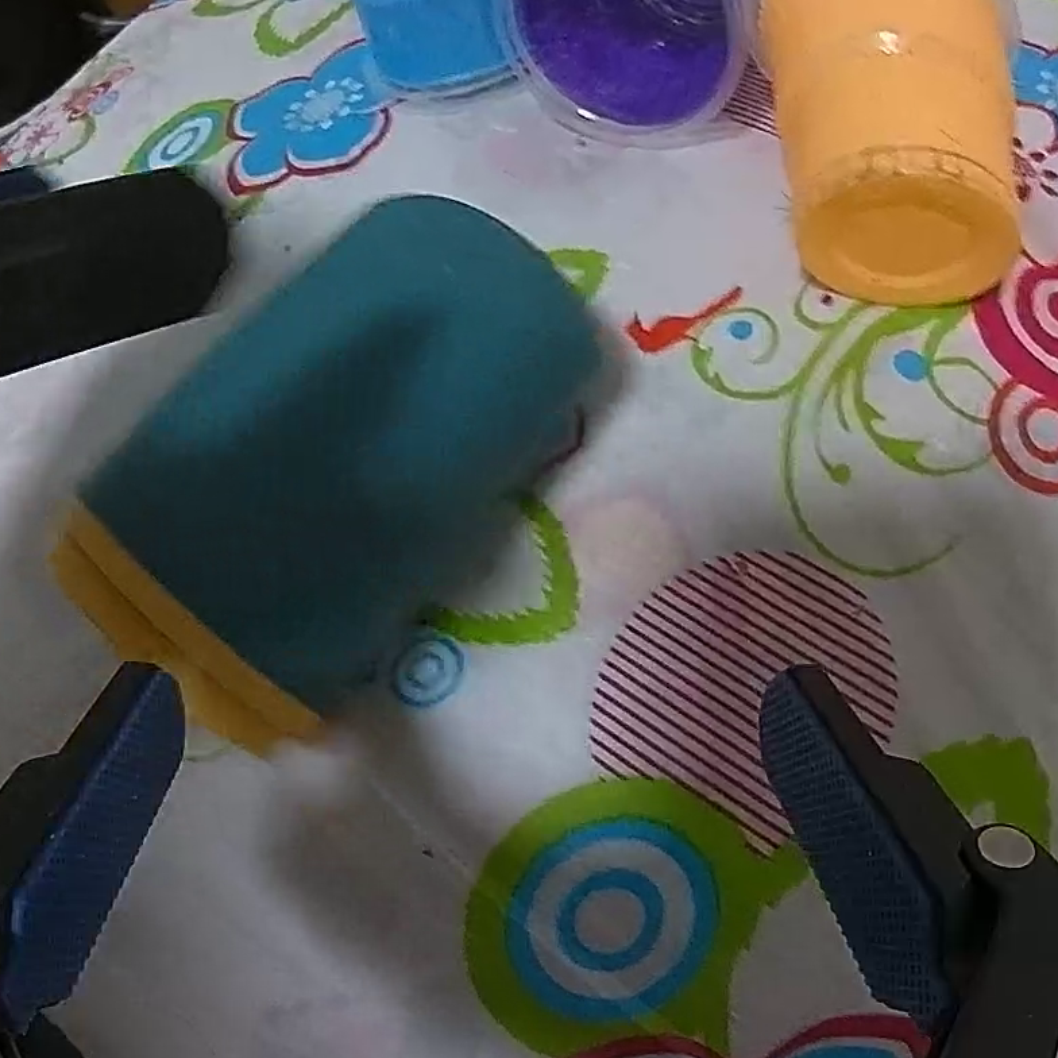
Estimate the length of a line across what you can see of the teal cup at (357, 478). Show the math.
Actual size ≈ 7.4 cm
Edges: (209, 346), (473, 581)
Apparent size = √((473 - 209)² + (581 - 346)²) = 353 px
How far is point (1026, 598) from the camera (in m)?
0.138
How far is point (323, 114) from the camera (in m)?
0.294
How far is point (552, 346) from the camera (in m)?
0.163
